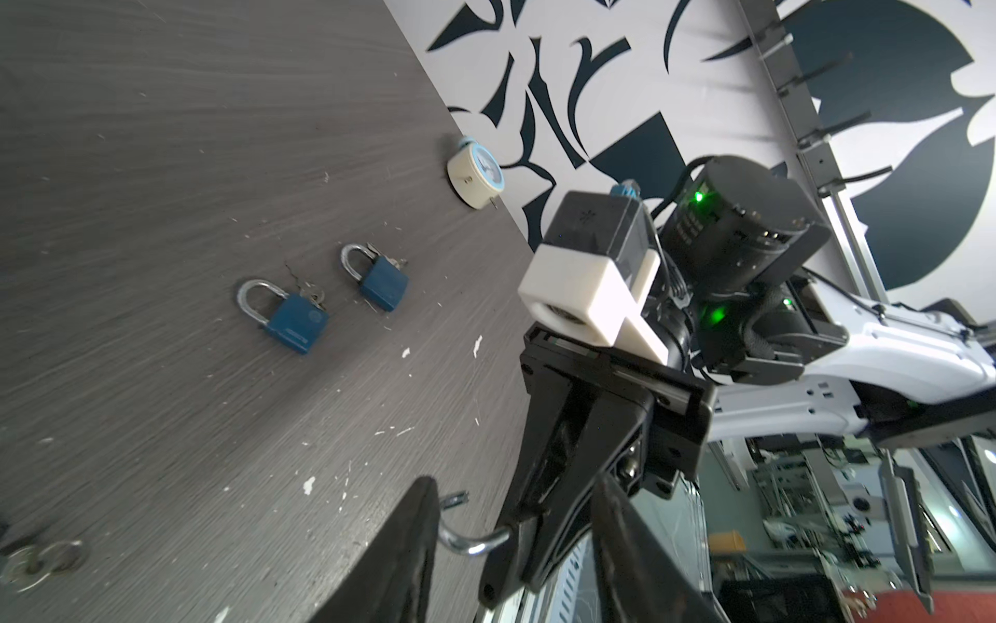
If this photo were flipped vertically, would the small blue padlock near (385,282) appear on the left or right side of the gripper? left
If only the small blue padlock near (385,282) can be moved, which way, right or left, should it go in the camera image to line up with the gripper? right
